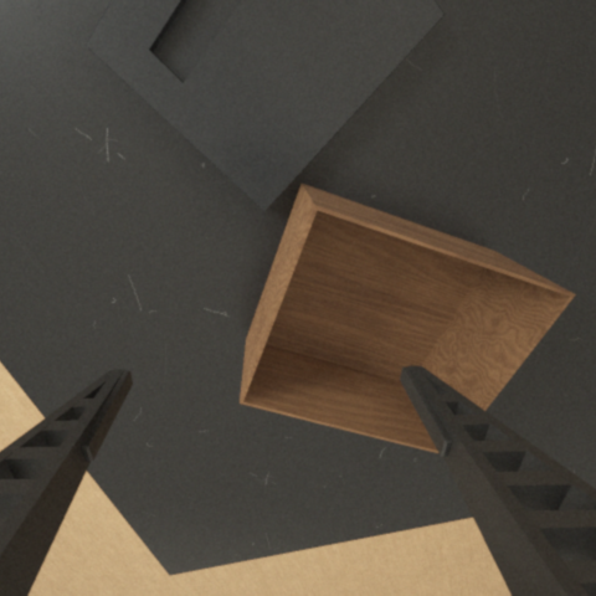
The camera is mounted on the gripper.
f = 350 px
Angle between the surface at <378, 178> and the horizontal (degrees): 0
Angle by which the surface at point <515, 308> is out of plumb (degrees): 0
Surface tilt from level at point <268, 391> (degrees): 90
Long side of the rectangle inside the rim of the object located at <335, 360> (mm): 147
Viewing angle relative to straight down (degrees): 26
